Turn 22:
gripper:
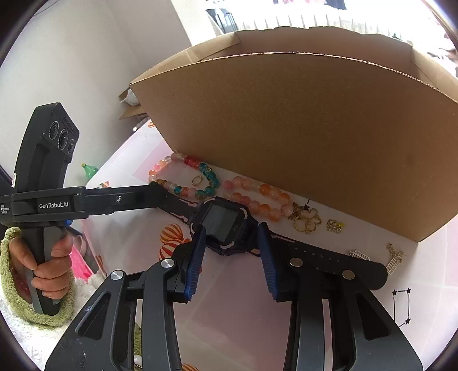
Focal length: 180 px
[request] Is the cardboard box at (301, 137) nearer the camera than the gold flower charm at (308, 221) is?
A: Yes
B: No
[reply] A
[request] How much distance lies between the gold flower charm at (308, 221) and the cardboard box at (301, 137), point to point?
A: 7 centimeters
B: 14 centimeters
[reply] A
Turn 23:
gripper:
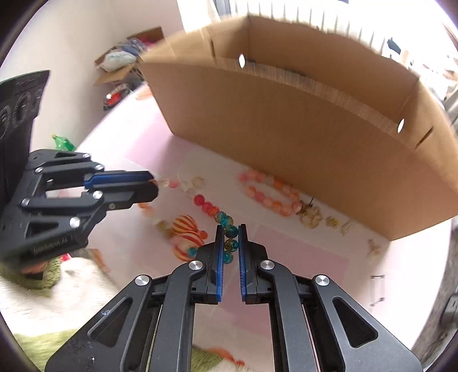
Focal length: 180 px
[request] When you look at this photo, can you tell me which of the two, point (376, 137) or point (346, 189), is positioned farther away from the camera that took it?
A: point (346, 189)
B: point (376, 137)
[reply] A
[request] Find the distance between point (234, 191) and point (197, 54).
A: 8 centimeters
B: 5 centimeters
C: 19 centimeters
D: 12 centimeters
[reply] C
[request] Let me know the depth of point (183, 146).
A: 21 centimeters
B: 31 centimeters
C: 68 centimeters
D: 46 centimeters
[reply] A
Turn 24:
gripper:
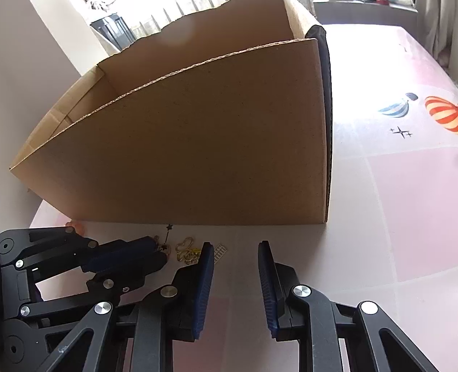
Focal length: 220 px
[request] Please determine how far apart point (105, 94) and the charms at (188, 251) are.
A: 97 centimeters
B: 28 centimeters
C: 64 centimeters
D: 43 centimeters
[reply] B
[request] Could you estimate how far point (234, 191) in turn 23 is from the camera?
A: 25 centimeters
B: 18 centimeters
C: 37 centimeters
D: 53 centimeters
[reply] B
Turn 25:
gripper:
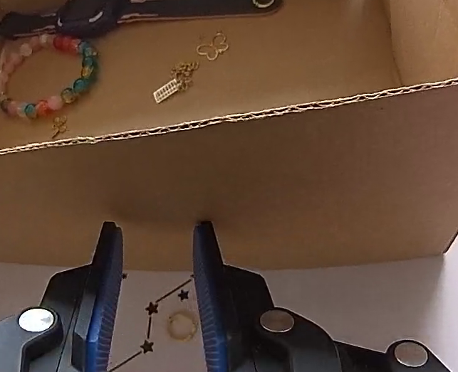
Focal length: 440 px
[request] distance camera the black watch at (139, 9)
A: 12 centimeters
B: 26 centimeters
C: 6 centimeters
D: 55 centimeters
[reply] B
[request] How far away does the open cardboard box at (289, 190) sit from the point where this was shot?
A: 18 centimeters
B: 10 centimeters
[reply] B
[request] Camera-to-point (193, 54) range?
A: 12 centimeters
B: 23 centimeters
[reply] B
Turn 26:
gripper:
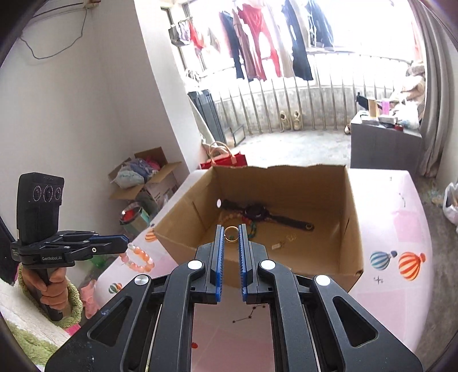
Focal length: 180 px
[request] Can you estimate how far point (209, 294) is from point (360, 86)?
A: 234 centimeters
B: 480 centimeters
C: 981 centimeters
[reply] A
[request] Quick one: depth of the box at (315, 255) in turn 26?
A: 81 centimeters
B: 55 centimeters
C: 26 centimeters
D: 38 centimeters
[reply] C
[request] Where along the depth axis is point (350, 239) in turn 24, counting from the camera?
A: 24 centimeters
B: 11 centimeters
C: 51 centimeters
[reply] B
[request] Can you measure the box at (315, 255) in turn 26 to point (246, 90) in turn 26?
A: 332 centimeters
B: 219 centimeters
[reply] B
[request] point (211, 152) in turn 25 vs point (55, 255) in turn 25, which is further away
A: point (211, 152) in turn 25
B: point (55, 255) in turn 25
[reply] B
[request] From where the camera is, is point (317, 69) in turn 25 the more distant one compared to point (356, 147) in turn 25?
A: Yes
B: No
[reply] A
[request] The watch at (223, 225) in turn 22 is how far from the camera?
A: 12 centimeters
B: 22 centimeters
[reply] A
